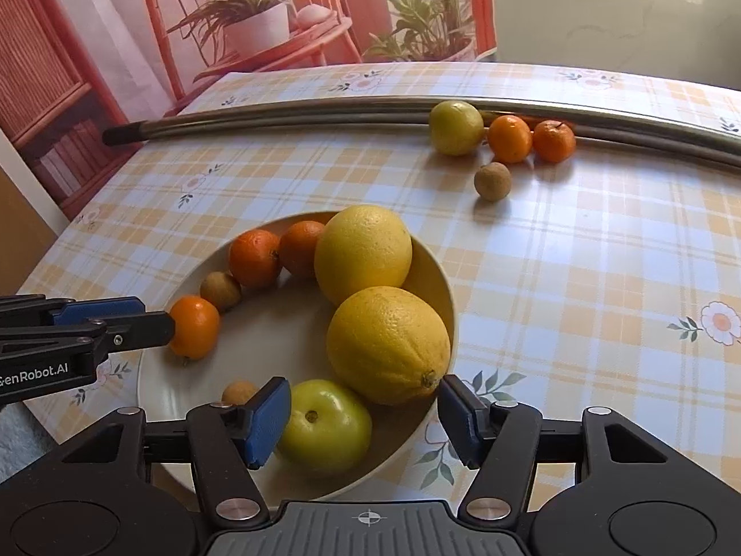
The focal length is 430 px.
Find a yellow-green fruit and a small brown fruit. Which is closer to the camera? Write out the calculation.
Yellow-green fruit: at (388, 343), depth ≈ 18.0 cm
Small brown fruit: at (492, 180), depth ≈ 28.2 cm
Compare the depths: 18.0 < 28.2
Answer: yellow-green fruit
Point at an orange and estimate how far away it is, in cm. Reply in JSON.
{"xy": [508, 132], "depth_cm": 30.1}
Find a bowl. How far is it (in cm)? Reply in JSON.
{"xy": [274, 332], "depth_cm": 26.6}
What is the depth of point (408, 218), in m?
0.308
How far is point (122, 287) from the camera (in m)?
0.349
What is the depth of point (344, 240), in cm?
23.1
